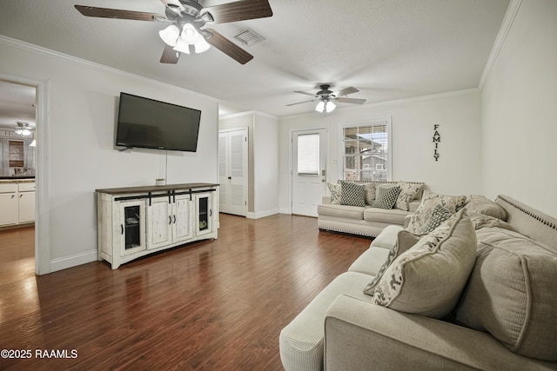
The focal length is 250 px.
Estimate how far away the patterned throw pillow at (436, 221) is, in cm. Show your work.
Opposite edges: (447, 208), (419, 235)
True span ≈ 27.7 cm
Span in pixels = √((447 - 419)² + (235 - 208)²) = 39 px
Distance from the camera = focal length · true span / span in pixels = 250 · 27.7 / 39 = 177.6 cm
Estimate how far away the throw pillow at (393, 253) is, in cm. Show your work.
Opposite edges: (412, 233), (363, 293)
True span ≈ 38.8 cm
Span in pixels = √((412 - 363)² + (293 - 233)²) = 77 px
Distance from the camera = focal length · true span / span in pixels = 250 · 38.8 / 77 = 126.0 cm
